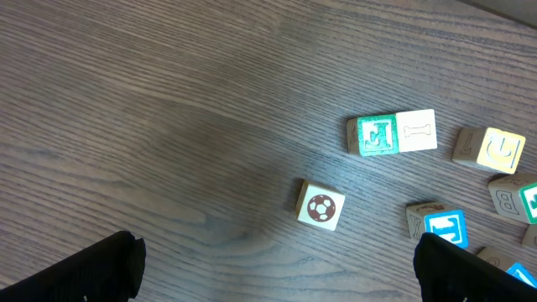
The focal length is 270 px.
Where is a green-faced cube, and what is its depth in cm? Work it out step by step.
Pixel: (372, 130)
Opposite edges: (370, 117), (374, 154)
Span in the image = √((374 − 370)² + (154 − 117)²) = 37 px
Physical span ≈ 2.9 cm
Depth = focal length × physical span / span in the image = 270 × 2.9 / 37 = 21.2 cm
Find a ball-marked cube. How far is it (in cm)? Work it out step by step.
Pixel: (320, 205)
Opposite edges: (299, 199), (341, 211)
Span in the image = √((341 − 299)² + (211 − 199)²) = 44 px
Physical span ≈ 3.3 cm
Depth = focal length × physical span / span in the image = 270 × 3.3 / 44 = 20.2 cm
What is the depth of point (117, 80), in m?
0.24
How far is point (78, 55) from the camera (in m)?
0.24
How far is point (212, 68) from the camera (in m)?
0.24
